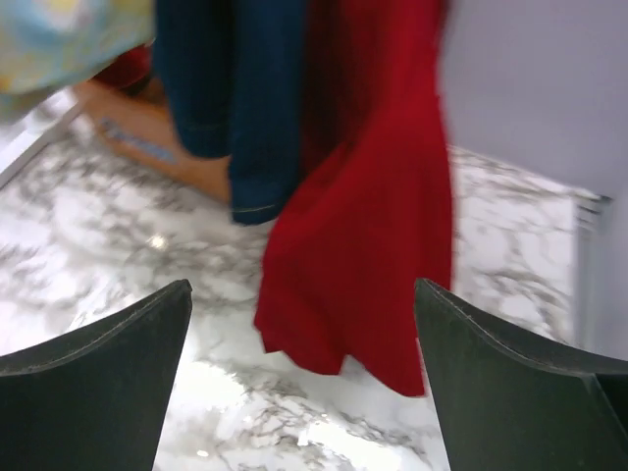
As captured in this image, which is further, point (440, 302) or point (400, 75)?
point (400, 75)

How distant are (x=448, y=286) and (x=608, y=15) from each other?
17.92 inches

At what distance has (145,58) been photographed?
548mm

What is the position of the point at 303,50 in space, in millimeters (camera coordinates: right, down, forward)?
(-8, -108, 222)

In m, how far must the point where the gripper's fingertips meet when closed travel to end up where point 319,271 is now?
0.11

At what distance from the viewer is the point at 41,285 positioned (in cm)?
49.6

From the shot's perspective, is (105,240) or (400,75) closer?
(400,75)

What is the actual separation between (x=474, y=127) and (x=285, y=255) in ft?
1.76

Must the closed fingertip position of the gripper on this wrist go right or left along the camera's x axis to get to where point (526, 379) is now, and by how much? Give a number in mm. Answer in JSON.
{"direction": "right", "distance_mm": 44}

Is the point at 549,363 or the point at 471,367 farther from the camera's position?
the point at 471,367

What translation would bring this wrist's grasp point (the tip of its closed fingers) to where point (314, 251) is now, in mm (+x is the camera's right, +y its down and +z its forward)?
(5, -11, 101)

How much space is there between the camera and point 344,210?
8.83 inches

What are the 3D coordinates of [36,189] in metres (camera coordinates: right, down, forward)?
(-0.424, -0.072, 0.577)

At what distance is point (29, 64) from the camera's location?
321 millimetres

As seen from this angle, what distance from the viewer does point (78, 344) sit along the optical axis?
0.09 meters

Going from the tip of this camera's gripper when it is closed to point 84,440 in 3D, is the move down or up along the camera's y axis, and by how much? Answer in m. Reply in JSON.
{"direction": "down", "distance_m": 0.023}

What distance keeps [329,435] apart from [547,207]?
1.659ft

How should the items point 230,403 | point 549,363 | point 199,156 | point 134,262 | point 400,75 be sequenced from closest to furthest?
point 549,363
point 400,75
point 199,156
point 230,403
point 134,262

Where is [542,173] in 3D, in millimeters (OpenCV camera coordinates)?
(403, -115, 683)

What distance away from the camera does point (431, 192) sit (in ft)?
0.78

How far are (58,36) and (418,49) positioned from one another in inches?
12.04

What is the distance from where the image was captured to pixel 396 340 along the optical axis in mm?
283

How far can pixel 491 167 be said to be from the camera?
680 mm

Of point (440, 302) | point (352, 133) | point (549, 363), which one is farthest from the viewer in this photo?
point (352, 133)

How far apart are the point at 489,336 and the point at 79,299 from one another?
0.53 metres

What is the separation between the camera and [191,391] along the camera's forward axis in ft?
1.45

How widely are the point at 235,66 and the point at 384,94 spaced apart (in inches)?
3.20
